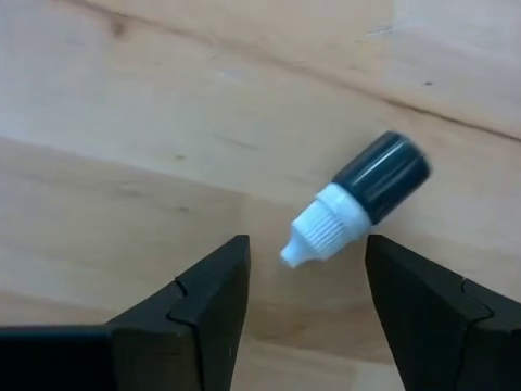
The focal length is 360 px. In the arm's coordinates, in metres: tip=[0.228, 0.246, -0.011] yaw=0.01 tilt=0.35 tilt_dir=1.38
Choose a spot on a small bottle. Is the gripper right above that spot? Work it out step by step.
Small bottle: pixel (366, 196)
Going straight down, the gripper lands at: (317, 253)
Gap right in the picture ≈ 0.012 m
Gap up in the picture ≈ 0.018 m
Picture right, in the arm's axes = (cos(yaw), sin(yaw)) = (cos(0.01), sin(0.01)) = (1.000, 0.010)
Picture up, in the arm's axes = (-sin(yaw), cos(yaw)) = (-0.010, 1.000)
Move = gap right × picture right + gap up × picture up = 0.012 × (1.000, 0.010) + 0.018 × (-0.010, 1.000) = (0.012, 0.018) m
Goal = tip + move = (0.228, 0.246) + (0.012, 0.018) = (0.240, 0.264) m
Length of the move = √(0.012² + 0.018²) = 0.022 m
Lined up (within 0.02 m)? 0.022 ≥ 0.02, so no
